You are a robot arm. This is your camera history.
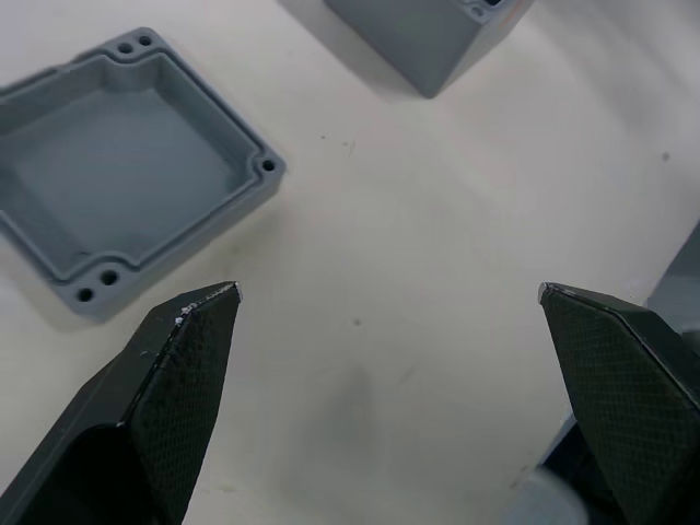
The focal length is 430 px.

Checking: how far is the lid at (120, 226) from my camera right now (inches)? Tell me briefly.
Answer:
Its depth is about 5.2 inches.
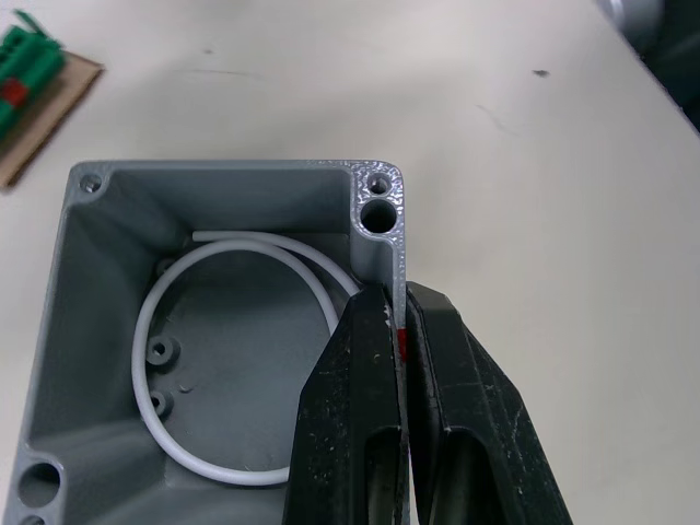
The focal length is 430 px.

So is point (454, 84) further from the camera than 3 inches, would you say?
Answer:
Yes
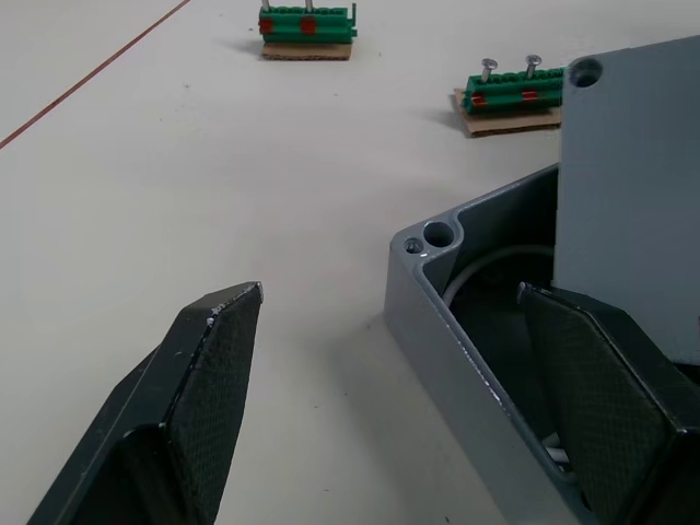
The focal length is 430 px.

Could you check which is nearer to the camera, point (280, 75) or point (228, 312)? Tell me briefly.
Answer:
Should be point (228, 312).
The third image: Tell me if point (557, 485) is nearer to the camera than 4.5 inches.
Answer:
Yes
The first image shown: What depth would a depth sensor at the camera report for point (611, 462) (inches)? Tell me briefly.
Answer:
Estimated at 2.8 inches.
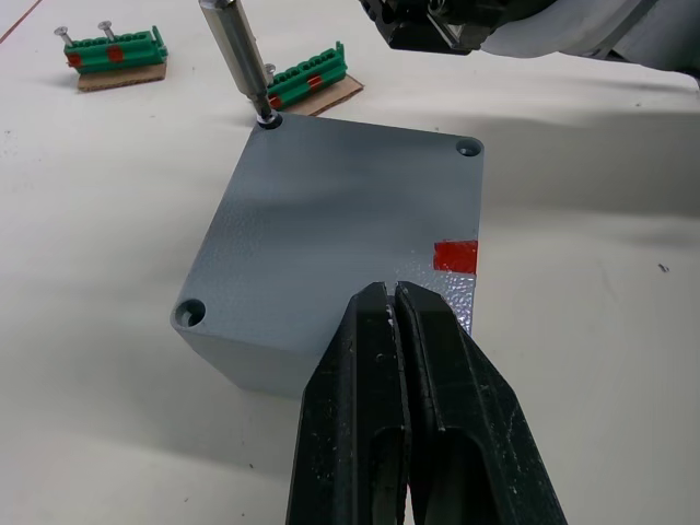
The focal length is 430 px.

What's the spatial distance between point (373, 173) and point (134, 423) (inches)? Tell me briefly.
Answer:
Best guess: 4.4 inches.
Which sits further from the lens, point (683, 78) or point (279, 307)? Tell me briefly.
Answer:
Point (683, 78), it's more distant.
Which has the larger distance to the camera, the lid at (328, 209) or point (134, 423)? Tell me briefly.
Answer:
point (134, 423)
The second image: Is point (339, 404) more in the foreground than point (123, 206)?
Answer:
Yes
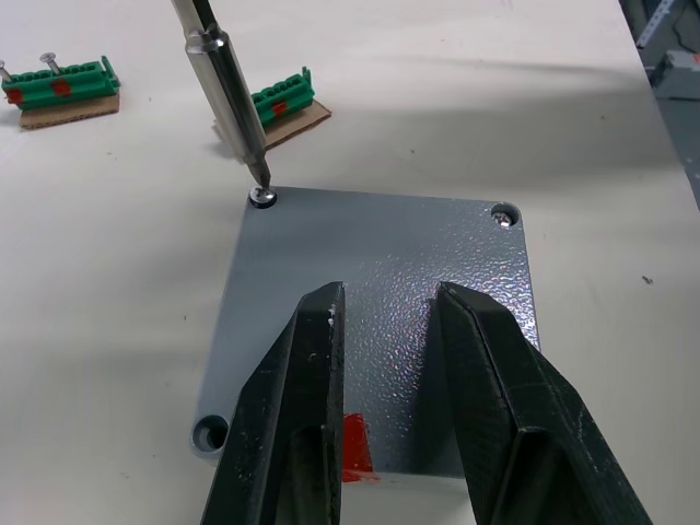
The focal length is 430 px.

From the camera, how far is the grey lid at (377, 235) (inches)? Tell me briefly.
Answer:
Around 4.4 inches.
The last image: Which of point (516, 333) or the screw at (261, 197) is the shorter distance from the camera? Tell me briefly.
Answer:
That would be point (516, 333).
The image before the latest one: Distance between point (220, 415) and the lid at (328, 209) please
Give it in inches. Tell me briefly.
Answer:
Approximately 3.1 inches.
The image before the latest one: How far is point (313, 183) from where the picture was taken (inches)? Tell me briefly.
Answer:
Maybe 4.8 inches.
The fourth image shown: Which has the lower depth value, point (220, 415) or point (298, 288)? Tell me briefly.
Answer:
The nearer one is point (298, 288).
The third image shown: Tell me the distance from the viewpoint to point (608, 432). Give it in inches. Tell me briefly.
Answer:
Around 2.6 inches.
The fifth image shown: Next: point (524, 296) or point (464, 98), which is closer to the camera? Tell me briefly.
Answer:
Pretty sure it's point (524, 296).
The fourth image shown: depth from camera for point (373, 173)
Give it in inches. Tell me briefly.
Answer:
Close to 4.9 inches.
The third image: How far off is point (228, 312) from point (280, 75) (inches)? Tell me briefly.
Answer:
~6.3 inches
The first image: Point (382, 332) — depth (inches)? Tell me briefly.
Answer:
Somewhere near 5.8 inches.
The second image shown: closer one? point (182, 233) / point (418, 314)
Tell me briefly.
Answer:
Point (418, 314) is nearer the lens.
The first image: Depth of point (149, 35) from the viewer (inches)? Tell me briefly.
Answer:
Maybe 5.7 inches.
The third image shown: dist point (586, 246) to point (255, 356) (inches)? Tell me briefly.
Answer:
I'd say 3.6 inches.
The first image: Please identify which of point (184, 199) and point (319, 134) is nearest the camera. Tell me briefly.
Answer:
Point (184, 199) is nearer the lens.
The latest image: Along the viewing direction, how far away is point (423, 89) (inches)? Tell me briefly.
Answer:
Around 8.9 inches.
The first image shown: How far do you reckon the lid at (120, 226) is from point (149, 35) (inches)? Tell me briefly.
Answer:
Best guess: 2.6 inches.
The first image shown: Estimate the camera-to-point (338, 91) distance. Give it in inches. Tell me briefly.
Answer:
Around 7.1 inches.
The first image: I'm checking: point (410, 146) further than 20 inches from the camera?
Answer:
No
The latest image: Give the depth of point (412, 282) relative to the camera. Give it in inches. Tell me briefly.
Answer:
4.2 inches from the camera.
